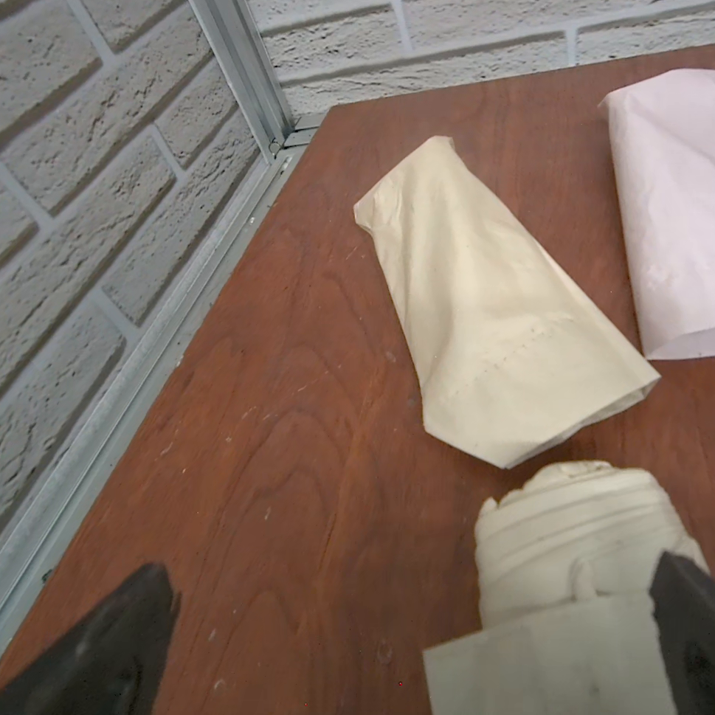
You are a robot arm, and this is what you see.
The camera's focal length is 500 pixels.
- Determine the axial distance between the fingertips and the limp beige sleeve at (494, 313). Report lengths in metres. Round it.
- Ignoring sideways offset, the limp beige sleeve at (494, 313) is ahead of the fingertips along the gripper's pointing direction by 0.12 metres.
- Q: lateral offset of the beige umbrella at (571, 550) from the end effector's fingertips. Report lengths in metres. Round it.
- Measured sideways from the fingers, the position of the beige umbrella at (571, 550) is 0.04 metres right.
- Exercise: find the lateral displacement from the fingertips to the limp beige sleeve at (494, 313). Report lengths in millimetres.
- The lateral offset of the limp beige sleeve at (494, 313) from the gripper fingertips is 32 millimetres right.
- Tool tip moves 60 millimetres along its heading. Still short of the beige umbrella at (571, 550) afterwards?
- No.
